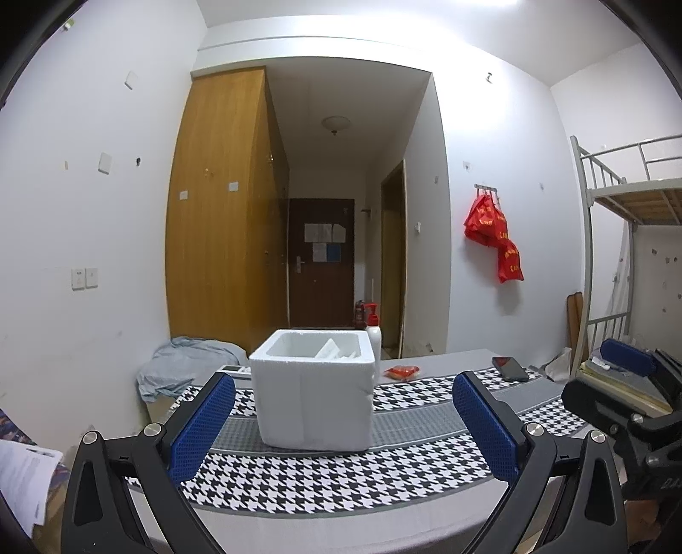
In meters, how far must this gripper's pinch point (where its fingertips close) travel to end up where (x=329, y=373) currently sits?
0.229

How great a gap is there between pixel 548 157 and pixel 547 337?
5.287 feet

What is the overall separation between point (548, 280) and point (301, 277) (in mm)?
3366

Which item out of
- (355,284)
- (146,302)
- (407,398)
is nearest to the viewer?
(407,398)

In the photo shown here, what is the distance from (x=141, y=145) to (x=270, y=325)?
6.240 ft

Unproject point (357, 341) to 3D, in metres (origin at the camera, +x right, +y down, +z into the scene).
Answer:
(0.026, 0.080, 0.470)

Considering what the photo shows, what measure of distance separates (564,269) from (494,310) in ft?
3.150

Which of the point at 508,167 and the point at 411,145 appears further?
the point at 411,145

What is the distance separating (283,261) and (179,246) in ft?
6.911

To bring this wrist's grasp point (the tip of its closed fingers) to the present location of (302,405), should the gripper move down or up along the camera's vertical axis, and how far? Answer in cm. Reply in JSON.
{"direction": "down", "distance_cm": 12.2}

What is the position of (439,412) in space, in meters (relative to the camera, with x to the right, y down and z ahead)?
(0.196, 0.235, 0.470)

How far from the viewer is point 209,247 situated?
1467 mm

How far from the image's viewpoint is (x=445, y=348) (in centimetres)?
162.7

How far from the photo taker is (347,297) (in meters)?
4.205

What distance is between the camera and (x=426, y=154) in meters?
1.765

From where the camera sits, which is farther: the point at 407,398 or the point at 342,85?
the point at 342,85

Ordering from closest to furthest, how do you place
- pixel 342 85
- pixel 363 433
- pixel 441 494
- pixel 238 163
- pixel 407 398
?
pixel 441 494
pixel 363 433
pixel 407 398
pixel 238 163
pixel 342 85

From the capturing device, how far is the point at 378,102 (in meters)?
1.930

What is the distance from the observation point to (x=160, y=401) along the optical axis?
102.1cm

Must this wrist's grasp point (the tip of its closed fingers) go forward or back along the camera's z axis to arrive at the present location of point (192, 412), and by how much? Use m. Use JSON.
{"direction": "back", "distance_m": 0.055}

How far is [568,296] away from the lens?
173.4 cm

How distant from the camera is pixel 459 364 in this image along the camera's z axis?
2.341 ft

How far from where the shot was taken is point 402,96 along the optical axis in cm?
179.6

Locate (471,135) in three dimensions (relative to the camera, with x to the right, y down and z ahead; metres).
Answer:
(0.925, -1.162, 1.460)

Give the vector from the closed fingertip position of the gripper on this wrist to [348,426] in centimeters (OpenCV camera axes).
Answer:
(0.9, 16.0, 23.1)

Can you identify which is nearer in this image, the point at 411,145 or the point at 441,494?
the point at 441,494

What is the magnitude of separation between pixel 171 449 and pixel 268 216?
95.33 inches
